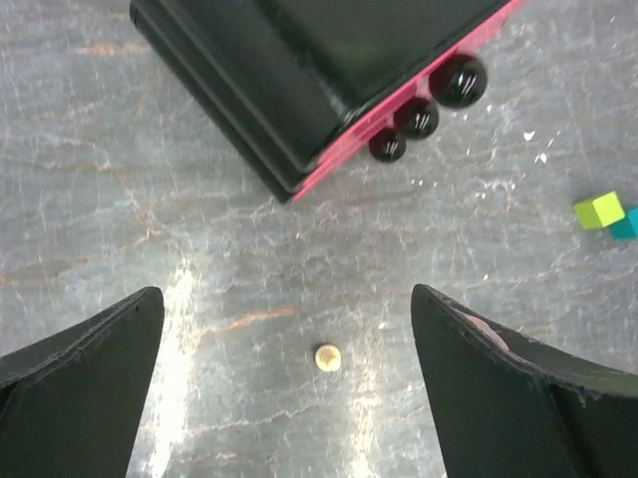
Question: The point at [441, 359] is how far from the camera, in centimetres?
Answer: approximately 12.1 centimetres

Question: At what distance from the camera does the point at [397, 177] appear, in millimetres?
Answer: approximately 391 millimetres

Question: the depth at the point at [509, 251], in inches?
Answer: approximately 15.9 inches

